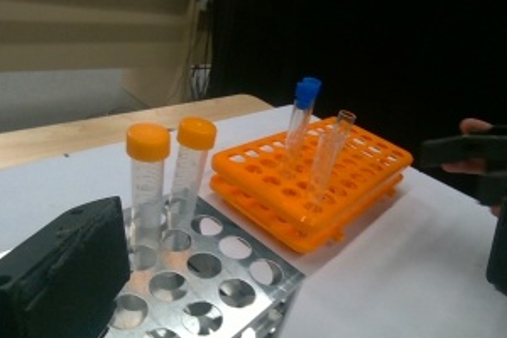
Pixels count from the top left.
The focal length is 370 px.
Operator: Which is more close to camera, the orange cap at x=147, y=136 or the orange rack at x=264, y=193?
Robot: The orange cap, by the look of it.
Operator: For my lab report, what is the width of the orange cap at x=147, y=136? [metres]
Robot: 0.019 metres, roughly.
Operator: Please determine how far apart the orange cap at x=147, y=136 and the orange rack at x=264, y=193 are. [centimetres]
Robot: Best guess: 15.2 centimetres.
